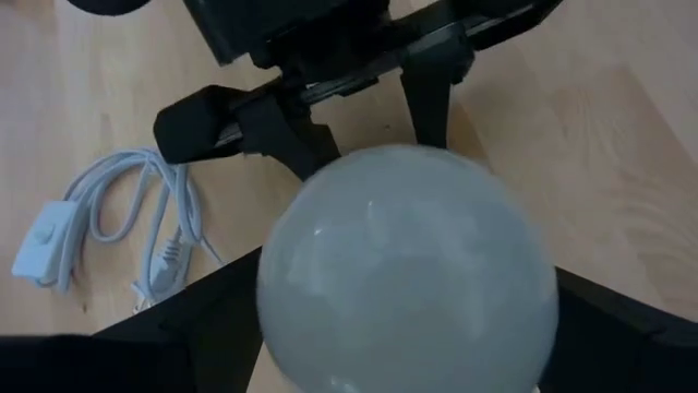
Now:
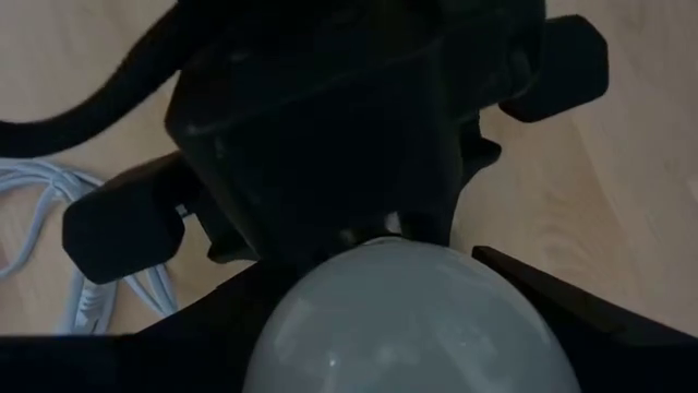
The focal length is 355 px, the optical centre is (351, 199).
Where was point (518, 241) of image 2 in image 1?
[588, 222]
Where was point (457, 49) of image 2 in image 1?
moved
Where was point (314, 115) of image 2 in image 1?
out of view
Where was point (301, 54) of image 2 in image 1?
out of view
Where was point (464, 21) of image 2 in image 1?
moved
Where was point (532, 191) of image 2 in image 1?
[602, 169]
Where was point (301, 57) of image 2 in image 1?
out of view
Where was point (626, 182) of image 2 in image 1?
out of view
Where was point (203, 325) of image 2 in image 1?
on the gripper
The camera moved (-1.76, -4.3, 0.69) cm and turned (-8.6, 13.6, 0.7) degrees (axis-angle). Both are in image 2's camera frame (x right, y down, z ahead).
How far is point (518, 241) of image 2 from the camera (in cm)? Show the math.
In image 1: (588, 222)
Lens distortion: small
With the camera's turn undone = (588, 222) rotated by (8.6, -13.6, -0.7) degrees = (481, 167)
Shift in y = 167 - 241 = -74 px
Pixels from centre = 167 - 199 = -32 px
Depth = (focal length · move down - pixels from centre · move ahead) / shift = (355 · (-4.3) - (-32) · 0.69) / (-74) = (-1526.5 - (-22.08)) / (-74) = -1504.42 / (-74) = 20.3 cm
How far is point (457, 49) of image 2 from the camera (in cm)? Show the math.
In image 1: it moved, so can't triangulate
Depth by eye ≈ 6.0 cm
